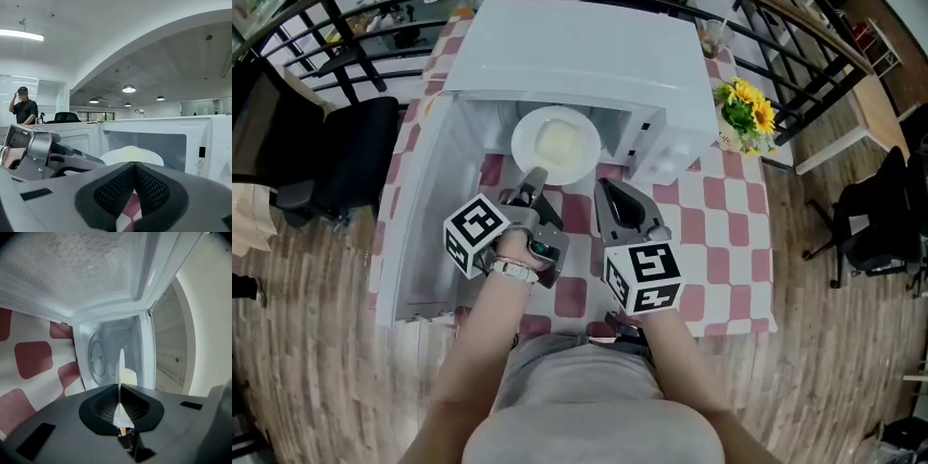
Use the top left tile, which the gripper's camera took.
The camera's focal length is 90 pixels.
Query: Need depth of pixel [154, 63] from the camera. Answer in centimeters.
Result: Looks like 374.4cm.
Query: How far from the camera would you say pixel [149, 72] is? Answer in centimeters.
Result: It's about 459.0cm away.
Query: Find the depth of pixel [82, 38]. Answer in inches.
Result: 97.8in.
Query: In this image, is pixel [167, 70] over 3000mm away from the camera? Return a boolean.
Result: true
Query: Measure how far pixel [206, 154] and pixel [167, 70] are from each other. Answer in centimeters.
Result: Looks like 540.4cm.
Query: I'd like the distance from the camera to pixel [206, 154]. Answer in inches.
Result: Around 4.4in.
